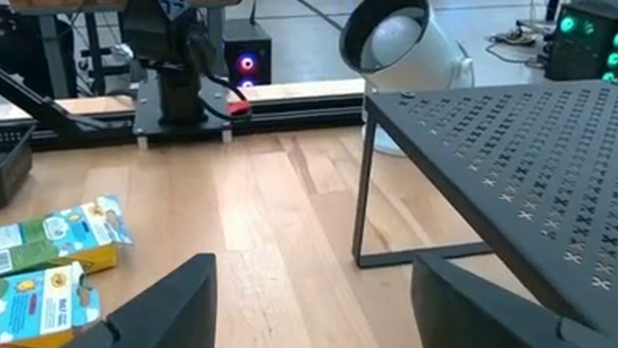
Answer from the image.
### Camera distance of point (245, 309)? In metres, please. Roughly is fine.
Around 0.39 metres

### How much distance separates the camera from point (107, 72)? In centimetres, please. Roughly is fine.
Around 293 centimetres

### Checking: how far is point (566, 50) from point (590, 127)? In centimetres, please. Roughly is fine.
Around 336 centimetres

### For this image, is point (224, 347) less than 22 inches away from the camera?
Yes

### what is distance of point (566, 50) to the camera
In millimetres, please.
Around 3290 millimetres

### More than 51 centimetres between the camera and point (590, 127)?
No

